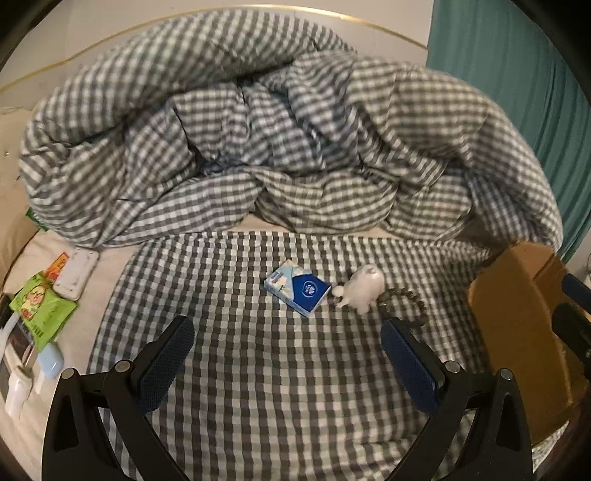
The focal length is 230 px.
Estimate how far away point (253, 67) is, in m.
0.271
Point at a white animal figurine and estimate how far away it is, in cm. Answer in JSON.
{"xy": [366, 284], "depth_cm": 28.7}
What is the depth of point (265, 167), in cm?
35.7
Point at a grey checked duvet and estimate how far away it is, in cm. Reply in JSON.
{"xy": [216, 117], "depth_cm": 29.4}
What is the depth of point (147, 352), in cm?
7.3
